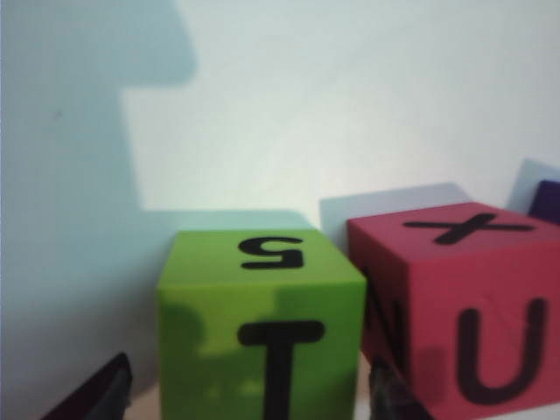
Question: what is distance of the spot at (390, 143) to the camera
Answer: The depth is 5.6 inches.

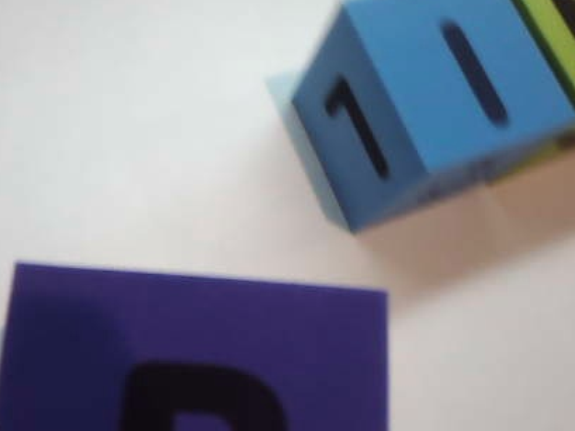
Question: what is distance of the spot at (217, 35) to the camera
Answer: The depth is 8.4 inches.

